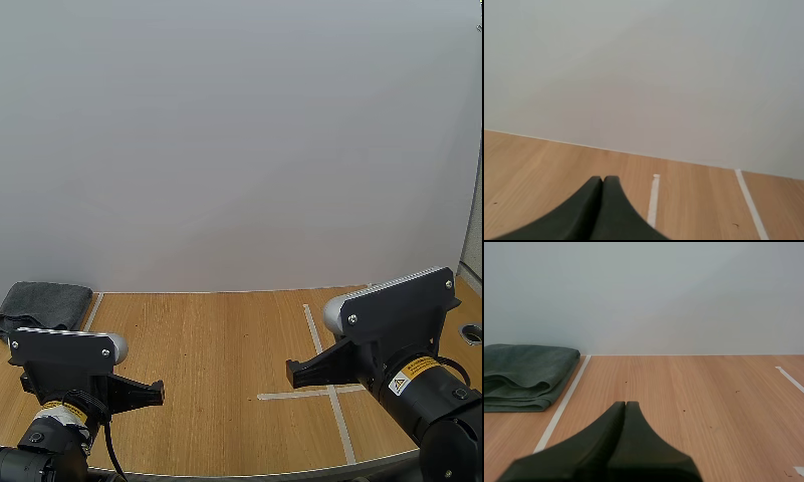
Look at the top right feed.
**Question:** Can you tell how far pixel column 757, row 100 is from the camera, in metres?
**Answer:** 0.449

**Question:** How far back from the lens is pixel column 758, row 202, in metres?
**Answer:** 0.432

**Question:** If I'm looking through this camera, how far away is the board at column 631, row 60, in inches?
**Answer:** 17.5

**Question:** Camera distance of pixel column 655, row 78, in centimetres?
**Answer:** 45.3

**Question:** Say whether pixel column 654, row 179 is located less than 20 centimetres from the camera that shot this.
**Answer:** No.

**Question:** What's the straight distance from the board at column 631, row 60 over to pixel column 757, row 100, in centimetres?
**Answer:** 23.8

